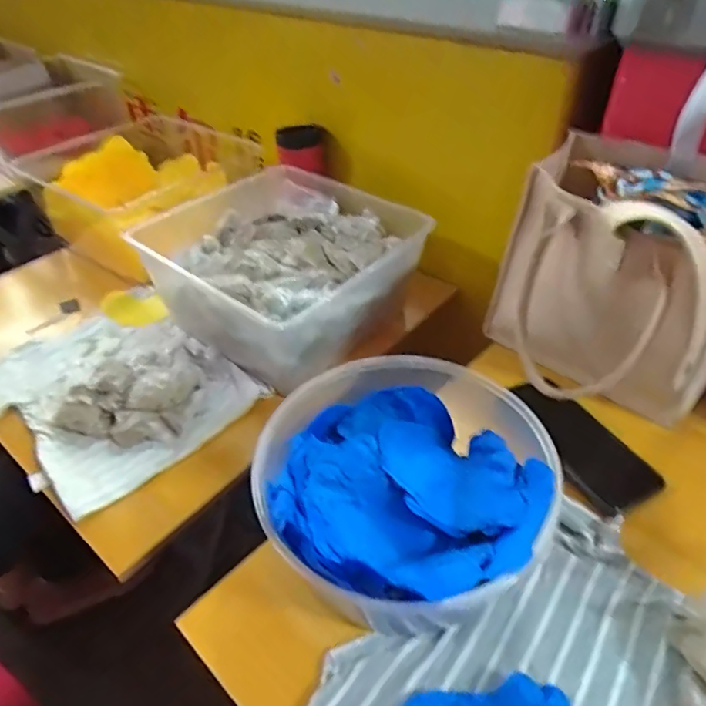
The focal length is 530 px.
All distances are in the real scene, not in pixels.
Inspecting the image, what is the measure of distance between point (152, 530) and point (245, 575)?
162 mm

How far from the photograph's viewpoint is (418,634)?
1.317 ft

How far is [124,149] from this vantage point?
3.271ft

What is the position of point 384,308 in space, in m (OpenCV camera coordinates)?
(0.041, -0.058, 0.697)

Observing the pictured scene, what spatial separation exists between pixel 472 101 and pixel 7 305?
873 mm

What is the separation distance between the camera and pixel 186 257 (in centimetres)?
73.7

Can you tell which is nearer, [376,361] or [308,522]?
[308,522]

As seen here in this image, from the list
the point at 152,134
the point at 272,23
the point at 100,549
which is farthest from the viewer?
the point at 272,23

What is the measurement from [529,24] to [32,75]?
1.311 m

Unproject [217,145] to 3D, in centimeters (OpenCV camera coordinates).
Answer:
(-26.0, -39.9, 102.7)

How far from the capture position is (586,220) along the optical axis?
0.491m

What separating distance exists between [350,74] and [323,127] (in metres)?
0.090

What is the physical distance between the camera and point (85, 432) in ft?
2.002

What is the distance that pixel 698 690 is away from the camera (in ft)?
1.166

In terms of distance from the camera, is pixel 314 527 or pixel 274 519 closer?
pixel 274 519

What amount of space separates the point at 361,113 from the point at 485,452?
615mm

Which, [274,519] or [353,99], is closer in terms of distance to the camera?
[274,519]

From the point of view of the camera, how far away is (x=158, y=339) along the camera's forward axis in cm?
74.5

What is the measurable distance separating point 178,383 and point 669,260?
0.510 metres

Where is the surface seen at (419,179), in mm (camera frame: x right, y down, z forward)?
(119, -308, 953)

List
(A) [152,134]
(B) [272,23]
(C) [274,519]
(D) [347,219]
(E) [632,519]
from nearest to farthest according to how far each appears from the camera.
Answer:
(C) [274,519], (E) [632,519], (D) [347,219], (A) [152,134], (B) [272,23]

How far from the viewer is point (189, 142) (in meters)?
1.127

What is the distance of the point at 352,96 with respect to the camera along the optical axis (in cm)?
83.3
